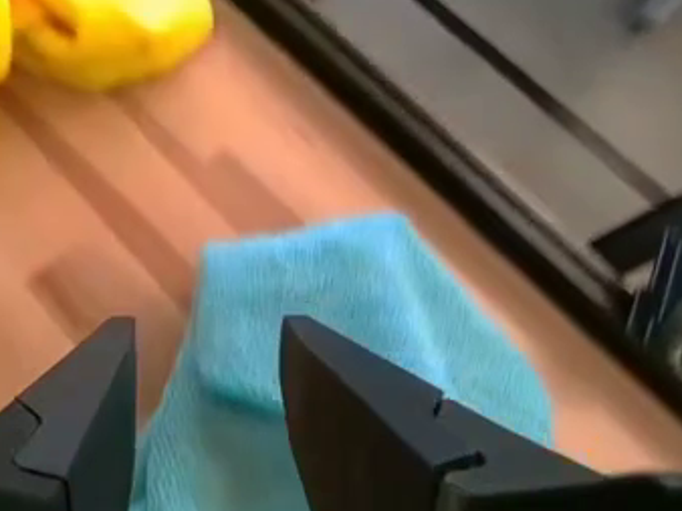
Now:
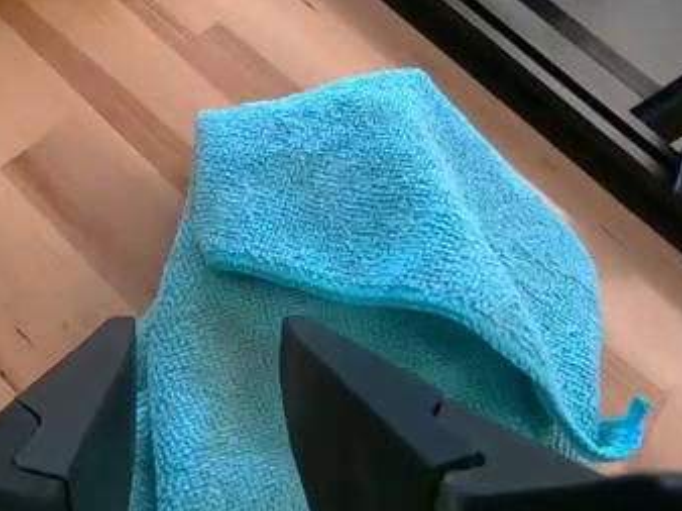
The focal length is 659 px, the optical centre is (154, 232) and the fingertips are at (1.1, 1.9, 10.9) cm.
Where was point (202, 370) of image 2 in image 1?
[195, 486]
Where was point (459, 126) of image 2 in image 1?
[432, 270]
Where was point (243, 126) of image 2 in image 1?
[241, 260]
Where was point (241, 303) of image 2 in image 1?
[233, 428]
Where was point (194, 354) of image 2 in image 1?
[189, 471]
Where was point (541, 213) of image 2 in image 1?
[504, 351]
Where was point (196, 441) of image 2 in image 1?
out of view
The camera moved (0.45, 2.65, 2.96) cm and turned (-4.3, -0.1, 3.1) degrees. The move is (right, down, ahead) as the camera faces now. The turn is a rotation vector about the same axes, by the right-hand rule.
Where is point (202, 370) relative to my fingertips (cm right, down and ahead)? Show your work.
Match in image 1: (195, 486)
Lens distortion: small
With the camera's turn undone = (195, 486) rotated by (4.3, 0.1, -3.1) degrees = (207, 428)
Disparity in y = 428 - 370 = 58 px
Pixels from centre = 428 - 232 = 196 px
Depth = (focal length * move down - pixels from centre * move ahead) / disparity = (659 * 2.65 - 196 * 2.96) / 58 = (1746.35 - 580.16) / 58 = 1166.19 / 58 = 20.1 cm
Right of the camera = (x - centre x) * depth / focal length = (202 - 154) * 20.1 / 659 = 1.5 cm
Down from the camera = (y - centre y) * depth / focal length = (370 - 232) * 20.1 / 659 = 4.2 cm
From the fingertips = (right, down, depth) - fingertips = (1.5, 4.2, 20.1) - (1.1, 1.9, 10.9) = (0.4, 2.3, 9.2) cm
Would closing now pinch that exact spot? no
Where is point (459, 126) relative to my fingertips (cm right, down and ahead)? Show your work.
Match in image 1: (432, 270)
Lens distortion: small
With the camera's turn undone = (432, 270) rotated by (4.3, 0.1, -3.1) degrees = (433, 205)
Disparity in y = 205 - 126 = 79 px
Pixels from centre = 205 - 232 = -27 px
Depth = (focal length * move down - pixels from centre * move ahead) / disparity = (659 * 2.65 - (-27) * 2.96) / 79 = (1746.35 - (-79.92)) / 79 = 1826.27 / 79 = 23.1 cm
Right of the camera = (x - centre x) * depth / focal length = (459 - 154) * 23.1 / 659 = 10.7 cm
Down from the camera = (y - centre y) * depth / focal length = (126 - 232) * 23.1 / 659 = -3.7 cm
From the fingertips = (right, down, depth) - fingertips = (10.7, -3.7, 23.1) - (1.1, 1.9, 10.9) = (9.6, -5.6, 12.2) cm
Would closing now pinch that exact spot? no
